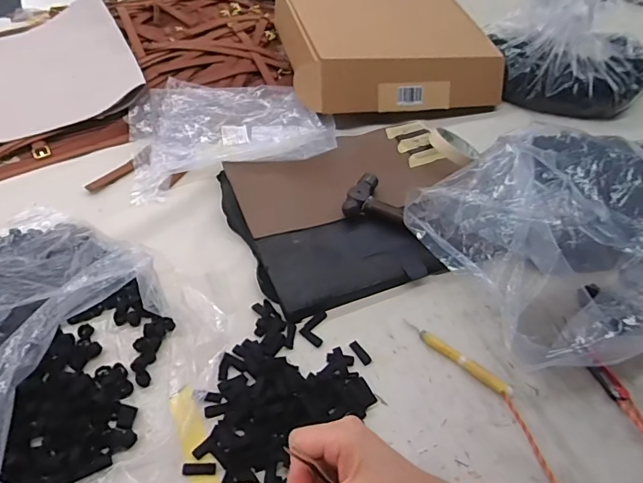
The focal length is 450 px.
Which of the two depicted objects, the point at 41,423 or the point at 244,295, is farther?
the point at 244,295

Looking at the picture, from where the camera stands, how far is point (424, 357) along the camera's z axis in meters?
0.505

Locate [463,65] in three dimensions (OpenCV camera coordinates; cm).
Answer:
(25.5, -31.7, 83.2)

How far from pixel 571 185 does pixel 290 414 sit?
1.478 ft

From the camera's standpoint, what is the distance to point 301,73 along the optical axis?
0.768 metres

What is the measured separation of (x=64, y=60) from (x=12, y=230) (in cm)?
40.6

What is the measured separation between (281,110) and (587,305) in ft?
1.723

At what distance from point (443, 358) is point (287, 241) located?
231 mm

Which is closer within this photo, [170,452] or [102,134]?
[170,452]

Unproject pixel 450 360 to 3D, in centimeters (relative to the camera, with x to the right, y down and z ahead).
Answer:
(14.1, 13.0, 50.2)

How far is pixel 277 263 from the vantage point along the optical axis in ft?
1.806

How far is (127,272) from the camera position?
0.406 m

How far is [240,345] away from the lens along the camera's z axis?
494mm

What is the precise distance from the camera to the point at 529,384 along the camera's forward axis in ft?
1.651

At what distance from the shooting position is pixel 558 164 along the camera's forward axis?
64.9 cm

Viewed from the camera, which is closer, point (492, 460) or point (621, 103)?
point (492, 460)

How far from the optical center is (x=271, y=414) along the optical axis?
0.424 metres

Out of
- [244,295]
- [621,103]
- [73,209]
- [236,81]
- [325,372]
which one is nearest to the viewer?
[325,372]

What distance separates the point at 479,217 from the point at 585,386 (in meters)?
0.220

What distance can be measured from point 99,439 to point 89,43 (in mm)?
739

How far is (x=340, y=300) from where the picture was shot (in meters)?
0.534

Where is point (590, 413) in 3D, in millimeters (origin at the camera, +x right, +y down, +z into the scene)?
(281, 180, 486)

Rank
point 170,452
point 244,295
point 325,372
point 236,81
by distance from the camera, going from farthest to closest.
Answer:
1. point 236,81
2. point 244,295
3. point 325,372
4. point 170,452
